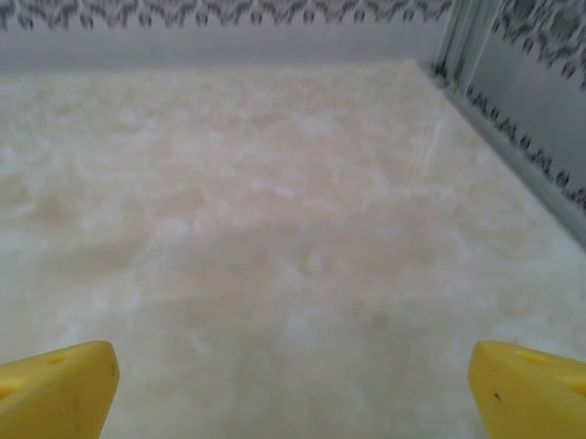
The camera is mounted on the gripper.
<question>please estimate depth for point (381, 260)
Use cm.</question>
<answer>21.6 cm</answer>
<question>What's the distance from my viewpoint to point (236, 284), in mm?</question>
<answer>198 mm</answer>
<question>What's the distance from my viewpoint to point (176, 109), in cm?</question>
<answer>32.0 cm</answer>
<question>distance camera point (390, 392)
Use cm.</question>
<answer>16.3 cm</answer>
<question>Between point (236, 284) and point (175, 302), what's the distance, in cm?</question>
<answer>3.3 cm</answer>
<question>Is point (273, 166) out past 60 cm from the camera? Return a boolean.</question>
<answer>false</answer>
